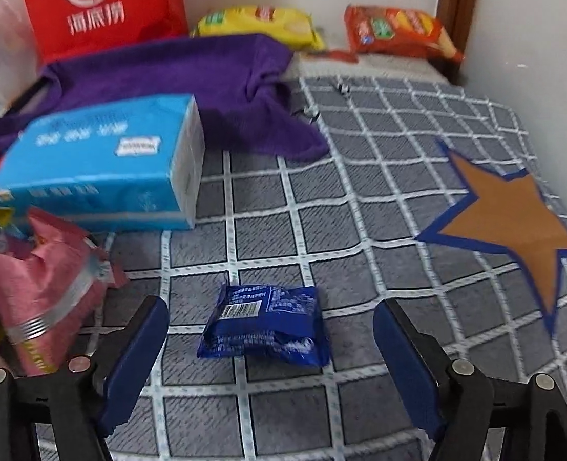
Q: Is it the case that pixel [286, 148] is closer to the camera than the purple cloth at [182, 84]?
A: Yes
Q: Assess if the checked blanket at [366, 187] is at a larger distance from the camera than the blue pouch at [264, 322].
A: Yes
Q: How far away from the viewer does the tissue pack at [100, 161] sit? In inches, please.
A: 6.2 in
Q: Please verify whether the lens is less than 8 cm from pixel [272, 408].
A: No
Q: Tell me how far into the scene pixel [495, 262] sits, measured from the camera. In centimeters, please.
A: 18.1 cm
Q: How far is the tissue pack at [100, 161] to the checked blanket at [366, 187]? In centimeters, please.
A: 18.0 cm
